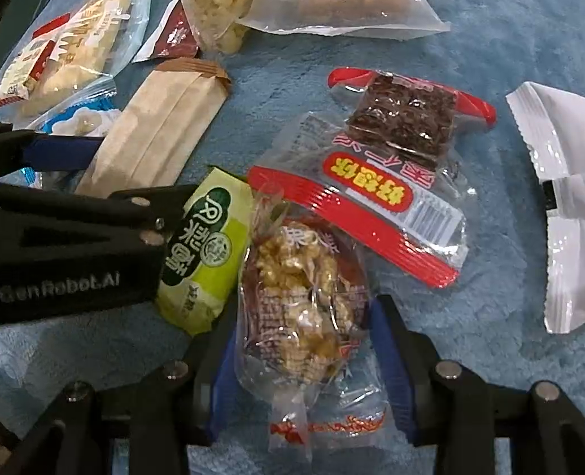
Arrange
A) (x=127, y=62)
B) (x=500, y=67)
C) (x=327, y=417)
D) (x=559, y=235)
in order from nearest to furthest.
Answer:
(x=559, y=235)
(x=327, y=417)
(x=500, y=67)
(x=127, y=62)

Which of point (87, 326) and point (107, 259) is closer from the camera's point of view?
point (107, 259)

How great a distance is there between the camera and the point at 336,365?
0.111 metres

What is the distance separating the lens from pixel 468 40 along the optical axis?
15.3cm

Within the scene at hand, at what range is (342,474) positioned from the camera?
0.361 ft

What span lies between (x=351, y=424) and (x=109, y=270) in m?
0.099

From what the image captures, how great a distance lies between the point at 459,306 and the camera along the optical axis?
0.392 ft

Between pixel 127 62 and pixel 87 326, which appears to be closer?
pixel 87 326

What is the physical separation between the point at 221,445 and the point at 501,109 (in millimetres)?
199

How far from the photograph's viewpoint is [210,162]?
161mm

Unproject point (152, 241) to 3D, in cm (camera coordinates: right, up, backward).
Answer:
(-3.6, -0.1, -8.4)

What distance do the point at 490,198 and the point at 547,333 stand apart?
0.204ft

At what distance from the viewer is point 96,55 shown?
7.46 inches

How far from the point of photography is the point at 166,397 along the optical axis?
70 mm

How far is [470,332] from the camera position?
0.116m

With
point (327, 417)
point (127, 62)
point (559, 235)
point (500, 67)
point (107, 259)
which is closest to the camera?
point (107, 259)

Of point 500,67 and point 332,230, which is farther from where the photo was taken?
point 500,67

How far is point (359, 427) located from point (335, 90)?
0.150 meters

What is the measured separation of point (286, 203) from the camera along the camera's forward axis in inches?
4.66

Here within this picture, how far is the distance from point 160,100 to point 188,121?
0.026 meters

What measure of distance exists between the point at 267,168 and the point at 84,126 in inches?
5.08

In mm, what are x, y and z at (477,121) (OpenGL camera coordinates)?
(82, 50, -131)

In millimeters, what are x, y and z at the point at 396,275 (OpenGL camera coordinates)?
(40, -15, -128)
